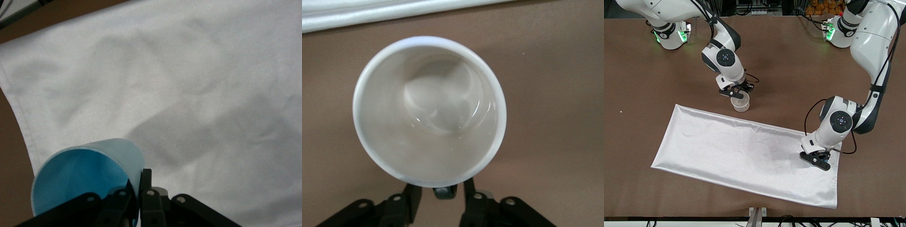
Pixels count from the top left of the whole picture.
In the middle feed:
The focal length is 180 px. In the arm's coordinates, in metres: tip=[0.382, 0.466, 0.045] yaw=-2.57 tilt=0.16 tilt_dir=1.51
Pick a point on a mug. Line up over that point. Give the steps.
Mug: pixel (430, 111)
Where the gripper would land: (441, 180)
Offset right in the image ~ -0.017 m
Offset up in the image ~ 0.055 m
Image right, in the arm's axes = (cos(yaw), sin(yaw)) = (cos(-2.57), sin(-2.57)) = (-0.841, -0.541)
Image up, in the arm's axes = (-sin(yaw), cos(yaw)) = (0.541, -0.841)
Move = offset right * image right + offset up * image up = -0.017 * (-0.841, -0.541) + 0.055 * (0.541, -0.841) = (0.044, -0.037) m
Target = tip + move = (0.382, 0.466) + (0.044, -0.037) = (0.426, 0.429) m
Distance to move = sqrt(0.044**2 + (-0.037)**2) = 0.057 m
Already lined up (within 0.02 m)? 0.057 >= 0.02, so no
